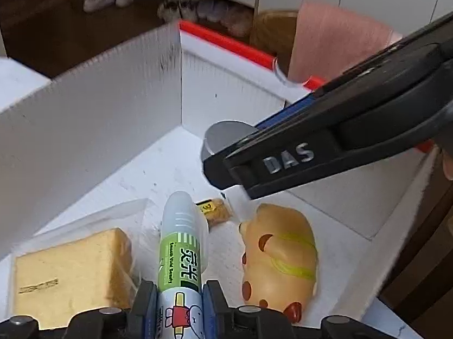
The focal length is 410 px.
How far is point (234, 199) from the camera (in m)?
0.31
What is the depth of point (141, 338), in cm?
9.9
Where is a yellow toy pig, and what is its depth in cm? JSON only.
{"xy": [284, 261], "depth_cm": 22.8}
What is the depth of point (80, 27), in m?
2.11
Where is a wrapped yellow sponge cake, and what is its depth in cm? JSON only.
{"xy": [75, 272], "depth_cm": 21.5}
